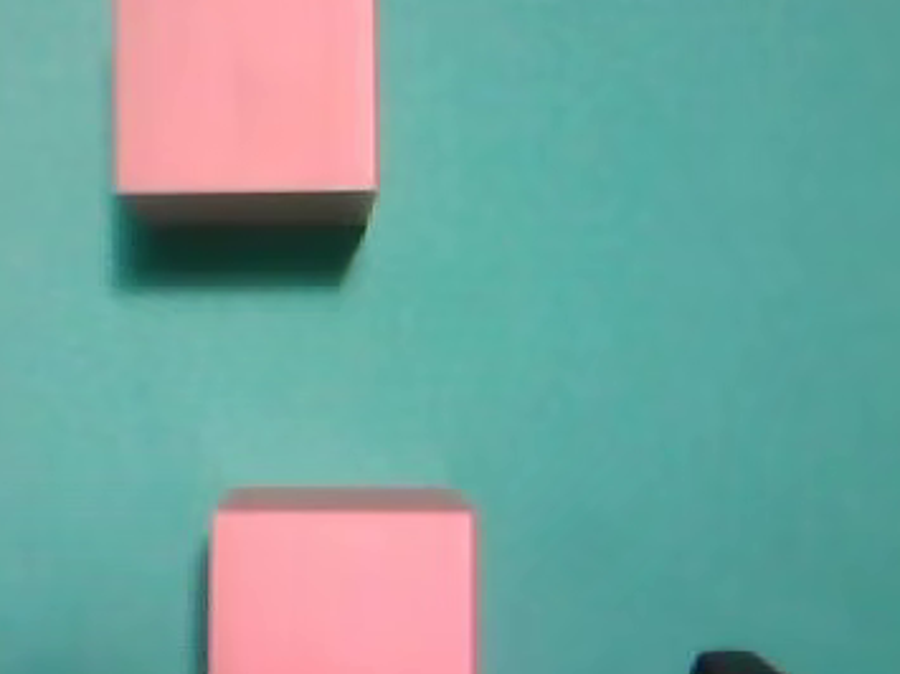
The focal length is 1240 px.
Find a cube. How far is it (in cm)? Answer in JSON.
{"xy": [343, 586], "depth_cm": 13.8}
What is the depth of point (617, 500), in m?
0.174
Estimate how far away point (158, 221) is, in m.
0.164
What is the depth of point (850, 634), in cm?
17.4
